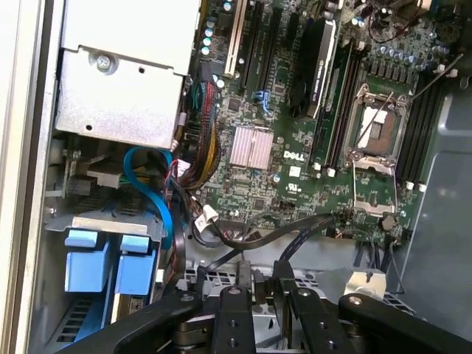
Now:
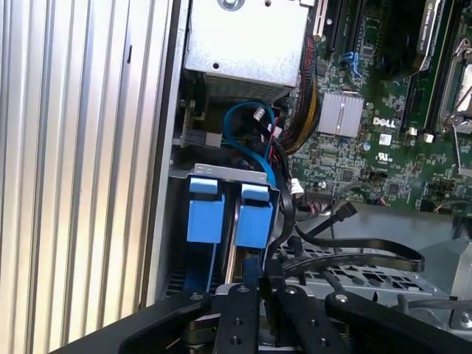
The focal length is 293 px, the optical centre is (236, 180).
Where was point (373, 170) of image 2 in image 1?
[283, 200]
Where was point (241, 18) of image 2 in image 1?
[115, 83]
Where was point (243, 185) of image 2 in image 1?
[124, 236]
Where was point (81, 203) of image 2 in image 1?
out of view
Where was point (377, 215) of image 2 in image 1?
[288, 240]
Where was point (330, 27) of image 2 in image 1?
[242, 66]
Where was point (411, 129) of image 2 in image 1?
[316, 164]
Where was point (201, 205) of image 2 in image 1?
[80, 257]
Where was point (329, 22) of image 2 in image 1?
[241, 61]
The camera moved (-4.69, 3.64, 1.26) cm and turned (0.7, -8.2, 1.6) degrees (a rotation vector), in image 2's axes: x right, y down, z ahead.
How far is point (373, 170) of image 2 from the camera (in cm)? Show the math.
In image 1: (283, 200)
Lens distortion: small
With the camera's turn undone = (283, 200) rotated by (-0.7, 8.2, -1.6) degrees = (328, 202)
Parallax in x = 328 − 373 = -45 px
Pixels from centre = 328 − 236 = 92 px
Depth = (focal length × move right − pixels from centre × move ahead) / parallax = (293 × (-4.69) − 92 × 1.26) / (-45) = (-1374.17 − 115.92) / (-45) = -1490.09 / (-45) = 33.1 cm
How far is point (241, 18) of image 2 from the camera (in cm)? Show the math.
In image 1: (115, 83)
Lens distortion: small
With the camera's turn undone = (115, 83) rotated by (-0.7, 8.2, -1.6) degrees = (160, 94)
Parallax in x = 160 − 241 = -81 px
Pixels from centre = 160 − 236 = -76 px
Depth = (focal length × move right − pixels from centre × move ahead) / parallax = (293 × (-4.69) − (-76) × 1.26) / (-81) = (-1374.17 − (-95.76)) / (-81) = -1278.41 / (-81) = 15.8 cm
